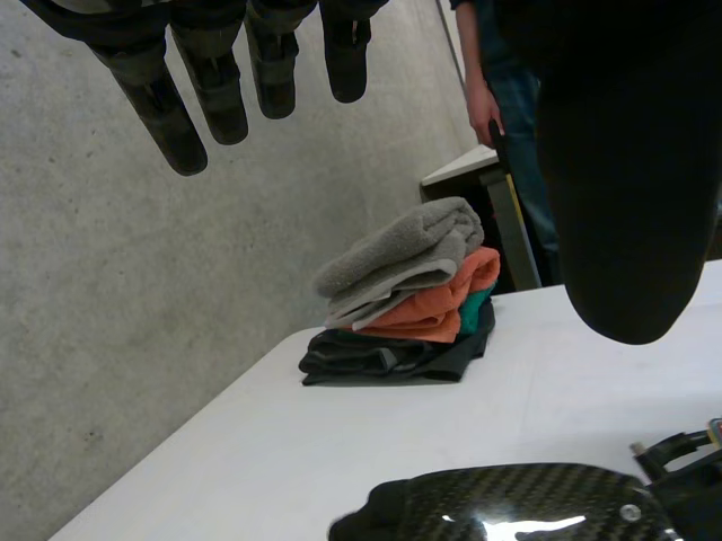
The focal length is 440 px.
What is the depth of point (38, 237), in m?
0.593
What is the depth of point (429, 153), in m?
1.907
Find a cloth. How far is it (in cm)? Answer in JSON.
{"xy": [334, 360], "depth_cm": 62.4}
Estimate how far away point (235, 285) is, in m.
0.868
